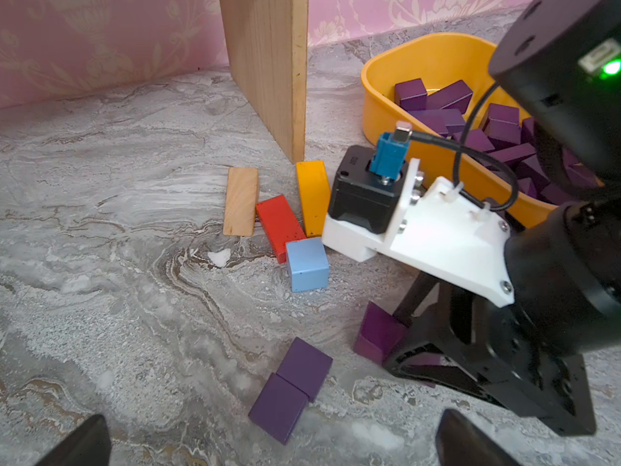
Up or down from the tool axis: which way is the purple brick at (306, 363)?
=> down
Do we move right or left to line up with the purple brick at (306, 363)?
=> right
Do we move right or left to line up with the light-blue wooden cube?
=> right
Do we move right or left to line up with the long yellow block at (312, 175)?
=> right
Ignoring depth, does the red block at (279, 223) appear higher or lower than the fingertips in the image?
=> higher
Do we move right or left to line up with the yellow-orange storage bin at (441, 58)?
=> right
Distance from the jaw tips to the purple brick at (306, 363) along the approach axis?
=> 4.3 in
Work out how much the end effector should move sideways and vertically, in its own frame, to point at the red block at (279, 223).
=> 0.2 in right; 1.5 in down
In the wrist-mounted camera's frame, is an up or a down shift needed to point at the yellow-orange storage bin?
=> up
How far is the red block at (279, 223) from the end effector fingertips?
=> 8.6 in
